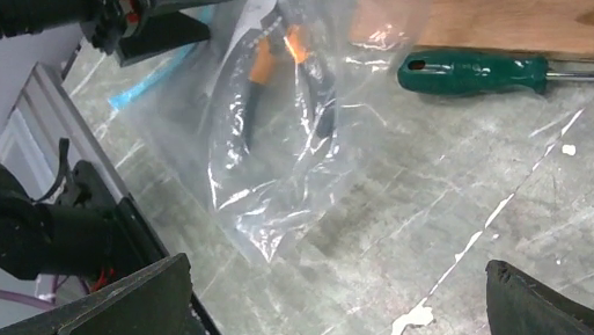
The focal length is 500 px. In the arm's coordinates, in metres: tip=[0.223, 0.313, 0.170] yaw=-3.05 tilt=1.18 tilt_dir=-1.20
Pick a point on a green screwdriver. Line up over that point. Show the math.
Green screwdriver: pixel (448, 72)
Spot straight below the gripper: (501, 293)
Gap right in the image ≈ -0.015 m
Gap up in the image ≈ 0.125 m
Image right, in the arm's axes = (cos(yaw), sin(yaw)) = (cos(-3.05), sin(-3.05)) = (-0.996, -0.091)
Image up, in the arm's axes = (-sin(yaw), cos(yaw)) = (0.091, -0.996)
Move = gap right × image right + gap up × image up = -0.015 × (-0.996, -0.091) + 0.125 × (0.091, -0.996) = (0.026, -0.123) m
Goal = tip + move = (0.223, 0.313) + (0.026, -0.123) = (0.249, 0.190) m
Distance to move = √(0.026² + (-0.123)²) = 0.126 m
Lined up already (within 0.02 m)? 0.126 ≥ 0.02, so no
